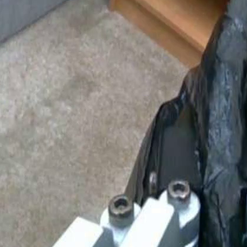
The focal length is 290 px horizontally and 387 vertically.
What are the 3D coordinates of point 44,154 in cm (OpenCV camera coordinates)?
(-12.3, 3.7, 49.5)

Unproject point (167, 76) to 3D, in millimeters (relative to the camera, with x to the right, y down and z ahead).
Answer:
(103, -82, 667)

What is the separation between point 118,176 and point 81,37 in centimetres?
28.6

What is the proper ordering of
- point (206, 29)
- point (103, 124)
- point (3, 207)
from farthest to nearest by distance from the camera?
1. point (206, 29)
2. point (103, 124)
3. point (3, 207)

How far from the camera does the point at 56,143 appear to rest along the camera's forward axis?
511 millimetres

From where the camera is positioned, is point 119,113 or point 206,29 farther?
point 206,29

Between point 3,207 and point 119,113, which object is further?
point 119,113

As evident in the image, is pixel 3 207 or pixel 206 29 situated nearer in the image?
pixel 3 207

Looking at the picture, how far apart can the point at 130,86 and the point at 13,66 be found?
0.219 m

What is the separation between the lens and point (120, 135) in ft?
1.798

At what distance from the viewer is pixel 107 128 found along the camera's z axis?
1.805ft

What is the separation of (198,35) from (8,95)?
0.409 metres

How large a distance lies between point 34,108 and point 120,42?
0.245 meters

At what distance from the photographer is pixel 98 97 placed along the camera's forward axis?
0.588 m

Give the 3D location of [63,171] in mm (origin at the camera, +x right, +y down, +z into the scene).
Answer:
(-92, 57, 485)

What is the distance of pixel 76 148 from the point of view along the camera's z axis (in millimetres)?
513

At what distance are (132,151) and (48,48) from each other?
24.6 centimetres

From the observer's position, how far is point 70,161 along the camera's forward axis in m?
0.497

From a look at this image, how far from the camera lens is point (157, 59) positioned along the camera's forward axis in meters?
0.694

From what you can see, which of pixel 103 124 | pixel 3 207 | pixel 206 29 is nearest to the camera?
pixel 3 207

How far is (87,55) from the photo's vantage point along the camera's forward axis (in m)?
0.644

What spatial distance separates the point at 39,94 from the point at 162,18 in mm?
308

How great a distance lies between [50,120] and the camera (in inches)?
21.04
